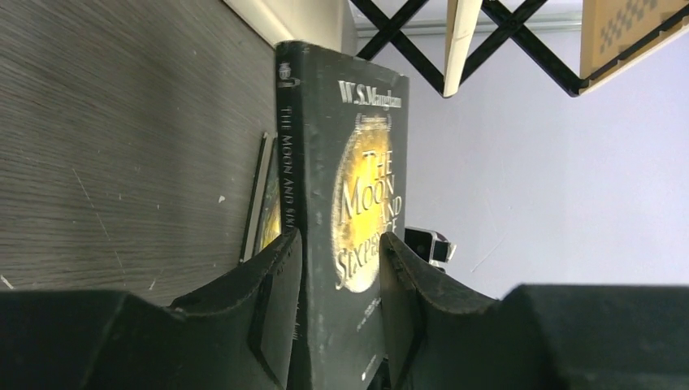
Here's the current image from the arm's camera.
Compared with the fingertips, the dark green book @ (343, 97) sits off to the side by 0.2 centimetres right.
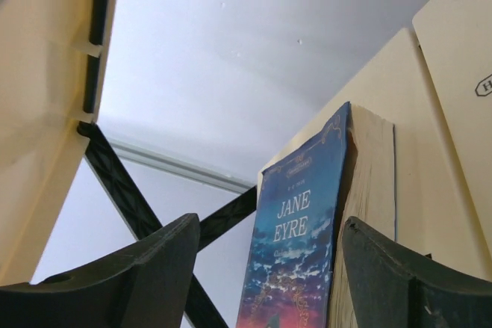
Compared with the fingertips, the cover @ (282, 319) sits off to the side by 0.7 centimetres right.
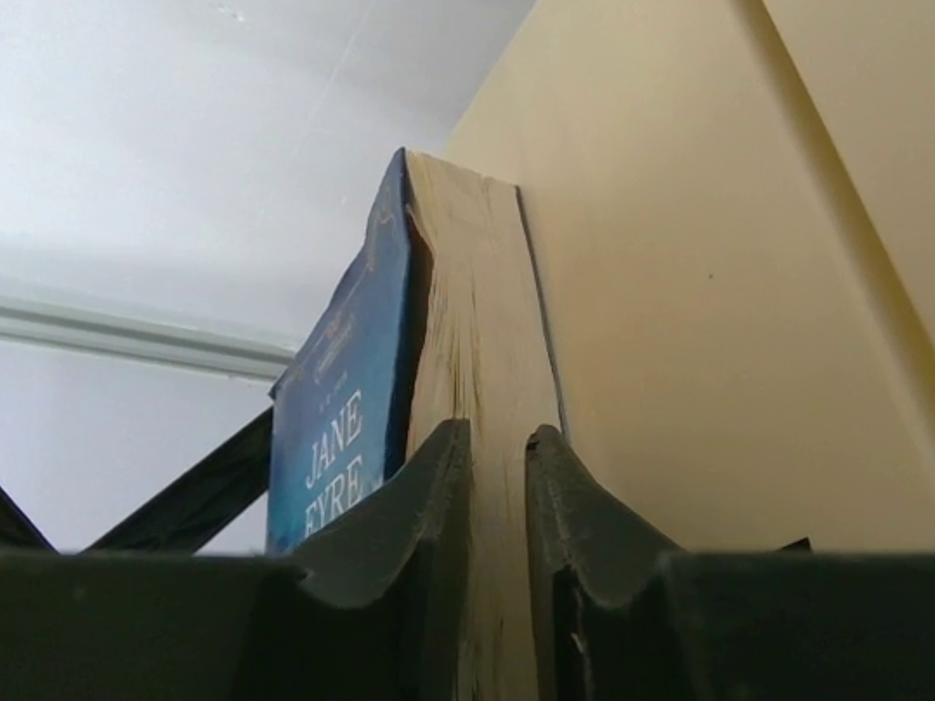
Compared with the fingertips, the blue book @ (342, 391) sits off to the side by 3.9 centimetres left.
